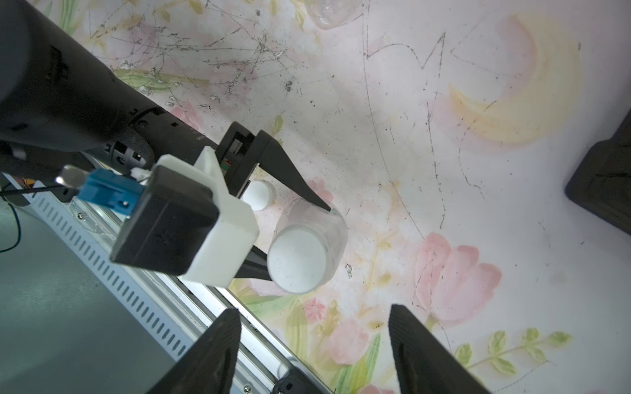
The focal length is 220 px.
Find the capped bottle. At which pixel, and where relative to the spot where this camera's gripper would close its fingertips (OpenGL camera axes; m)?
[307,249], offset (-0.003, 0.018, -0.041)

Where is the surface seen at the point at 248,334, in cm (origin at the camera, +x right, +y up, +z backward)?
(-9.3, -19.1, -31.9)

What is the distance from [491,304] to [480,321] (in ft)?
0.083

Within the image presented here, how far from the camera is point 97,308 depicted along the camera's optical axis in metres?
0.346

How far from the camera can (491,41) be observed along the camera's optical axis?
0.280 m

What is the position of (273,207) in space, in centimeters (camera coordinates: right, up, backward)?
(-5.5, -2.0, -31.4)

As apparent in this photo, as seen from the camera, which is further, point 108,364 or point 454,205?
point 108,364

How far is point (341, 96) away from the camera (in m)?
0.303

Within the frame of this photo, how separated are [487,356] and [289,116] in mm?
391

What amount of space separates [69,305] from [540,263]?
26.74 inches

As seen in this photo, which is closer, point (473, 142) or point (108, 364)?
point (473, 142)

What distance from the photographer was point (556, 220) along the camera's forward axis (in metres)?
0.270

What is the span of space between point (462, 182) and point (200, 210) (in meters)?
0.309

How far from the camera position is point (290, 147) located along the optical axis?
0.311 m

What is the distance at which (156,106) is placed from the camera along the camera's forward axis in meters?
0.167

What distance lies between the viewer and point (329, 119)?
30.5cm

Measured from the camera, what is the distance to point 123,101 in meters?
0.140

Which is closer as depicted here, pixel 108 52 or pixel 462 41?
pixel 462 41
